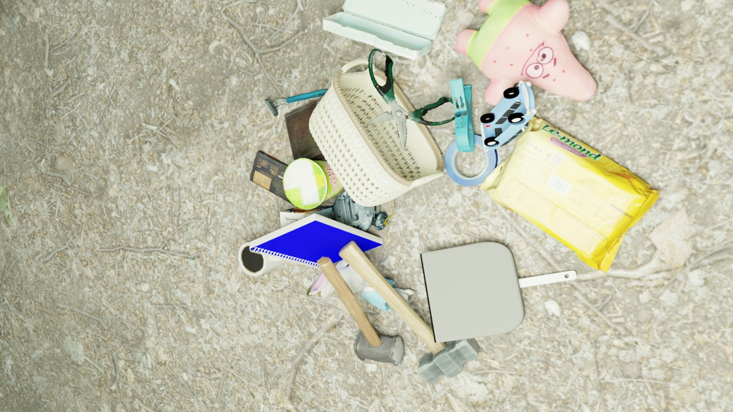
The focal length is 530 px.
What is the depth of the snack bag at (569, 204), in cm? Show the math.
Edges: (515, 139), (637, 221)
Actual size across the view ≈ 23.7 cm
Size in pixels = √((637 - 515)² + (221 - 139)²) = 147 px
Depth = focal length × actual size / size in pixels = 530 × 23.7 / 147 = 85.4 cm
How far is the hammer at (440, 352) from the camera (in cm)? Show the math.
Edges: (340, 251), (473, 359)
Actual size across the view ≈ 32.3 cm
Size in pixels = √((473 - 340)² + (359 - 251)²) = 171 px
Depth = focal length × actual size / size in pixels = 530 × 32.3 / 171 = 100.1 cm
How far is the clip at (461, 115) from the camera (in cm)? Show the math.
Edges: (459, 78), (467, 152)
Actual size across the view ≈ 12.4 cm
Size in pixels = √((467 - 459)² + (152 - 78)²) = 74 px
Depth = focal length × actual size / size in pixels = 530 × 12.4 / 74 = 88.8 cm
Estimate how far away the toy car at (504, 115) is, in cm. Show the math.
Edges: (532, 90), (483, 143)
Actual size across the view ≈ 11.5 cm
Size in pixels = √((532 - 483)² + (143 - 90)²) = 72 px
Depth = focal length × actual size / size in pixels = 530 × 11.5 / 72 = 84.7 cm
